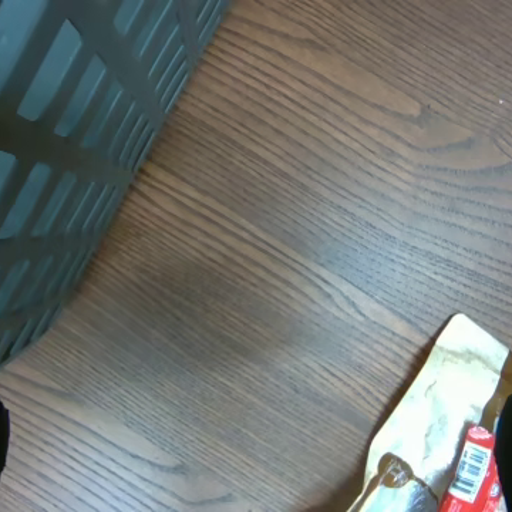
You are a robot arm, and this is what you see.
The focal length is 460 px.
The side-to-side move that centers the gripper on the red packet near <475, 489> is 0.140 m right.
Relative to where the jaws point in the wrist view, the red packet near <475, 489> is 0.175 m down.
Counting only the direction the gripper points, the red packet near <475, 489> is ahead of the jaw tips by 0.116 m.
